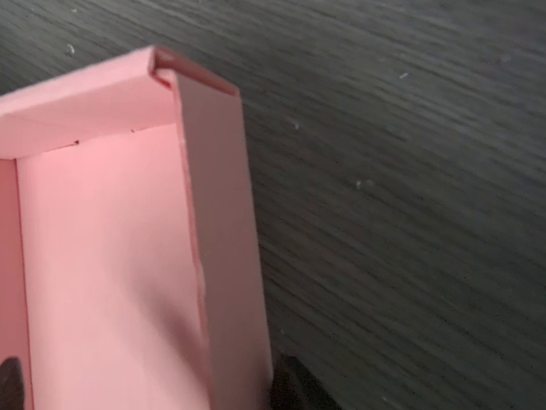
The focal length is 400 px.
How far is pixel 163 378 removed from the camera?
0.130 meters

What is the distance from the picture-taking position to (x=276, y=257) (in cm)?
13.4

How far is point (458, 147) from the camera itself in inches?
4.98

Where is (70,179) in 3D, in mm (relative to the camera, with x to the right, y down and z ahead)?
(-74, -8, 132)

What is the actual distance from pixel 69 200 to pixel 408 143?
0.111 meters

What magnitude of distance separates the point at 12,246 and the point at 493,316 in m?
0.153

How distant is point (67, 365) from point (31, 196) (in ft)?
0.198

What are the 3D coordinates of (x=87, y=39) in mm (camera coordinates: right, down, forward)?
(-73, -62, 139)

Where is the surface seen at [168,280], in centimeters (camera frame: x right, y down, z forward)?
(-3.4, 2.3, 12.7)

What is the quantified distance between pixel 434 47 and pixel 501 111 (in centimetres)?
2.3

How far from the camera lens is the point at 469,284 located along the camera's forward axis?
0.128 m

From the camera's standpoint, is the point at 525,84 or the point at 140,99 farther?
the point at 525,84

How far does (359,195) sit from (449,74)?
0.039 metres

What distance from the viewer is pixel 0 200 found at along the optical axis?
0.429ft

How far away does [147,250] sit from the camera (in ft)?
0.420

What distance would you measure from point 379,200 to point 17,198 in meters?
0.129

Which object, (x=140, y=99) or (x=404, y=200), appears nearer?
(x=140, y=99)

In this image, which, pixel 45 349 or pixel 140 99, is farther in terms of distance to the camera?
pixel 45 349

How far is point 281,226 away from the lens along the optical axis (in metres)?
0.133

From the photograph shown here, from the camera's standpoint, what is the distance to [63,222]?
13.4 cm

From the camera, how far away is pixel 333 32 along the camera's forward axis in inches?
5.06
